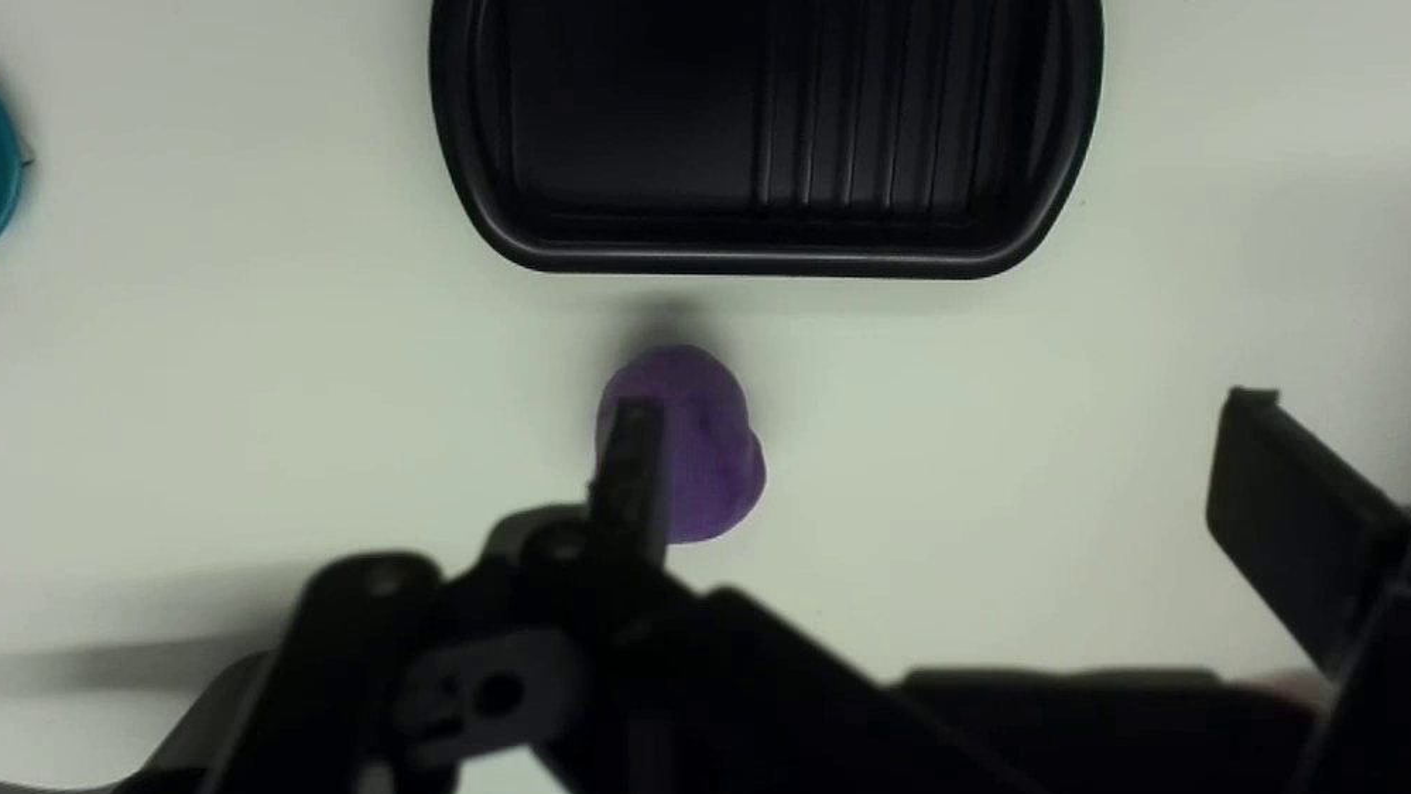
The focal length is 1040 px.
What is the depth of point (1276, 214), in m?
0.455
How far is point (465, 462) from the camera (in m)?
0.468
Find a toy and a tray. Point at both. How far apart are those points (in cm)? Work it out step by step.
Toy: pixel (711, 455), depth ≈ 40.0 cm
Tray: pixel (640, 64), depth ≈ 41.1 cm
Offset across the image ≈ 15.6 cm
Depth offset = 41.1 − 40.0 = 1.1 cm
Distance = √(offset across the image² + depth offset²) = √(15.6² + 1.1²) = 15.6 cm
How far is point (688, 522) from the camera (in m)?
0.403
